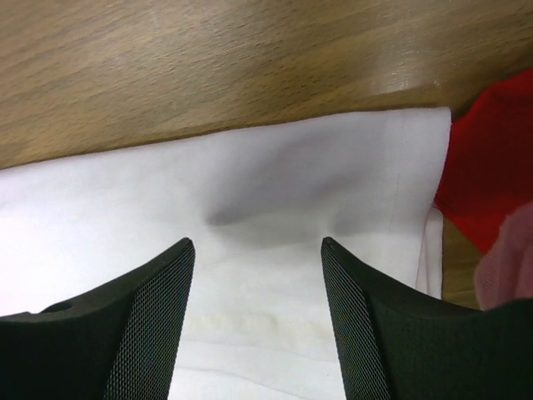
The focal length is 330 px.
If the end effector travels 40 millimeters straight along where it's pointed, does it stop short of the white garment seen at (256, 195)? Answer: No.
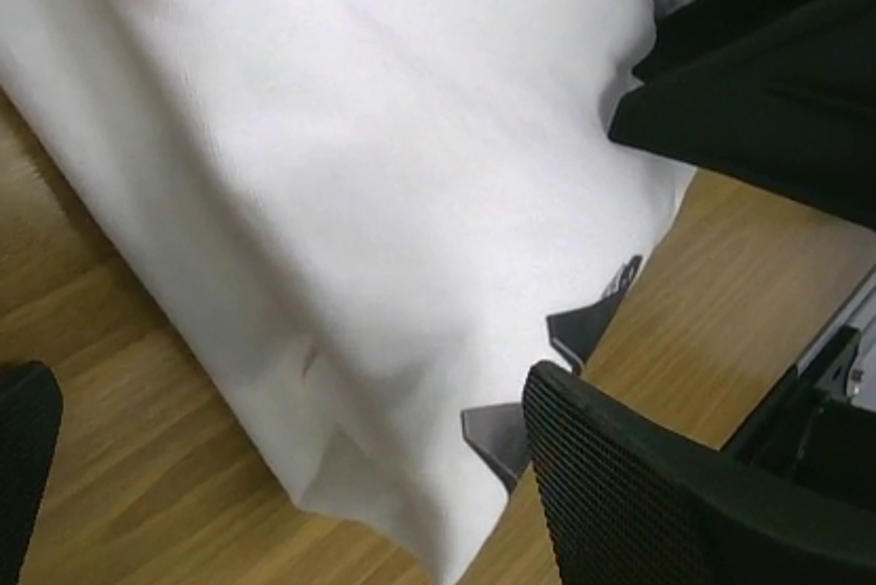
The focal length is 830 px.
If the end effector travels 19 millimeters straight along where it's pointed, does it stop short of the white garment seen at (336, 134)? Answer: Yes.
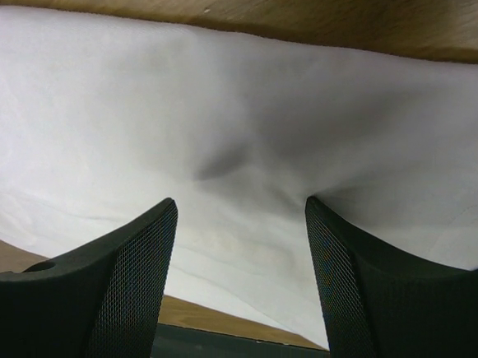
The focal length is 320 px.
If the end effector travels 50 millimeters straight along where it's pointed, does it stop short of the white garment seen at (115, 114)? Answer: No.
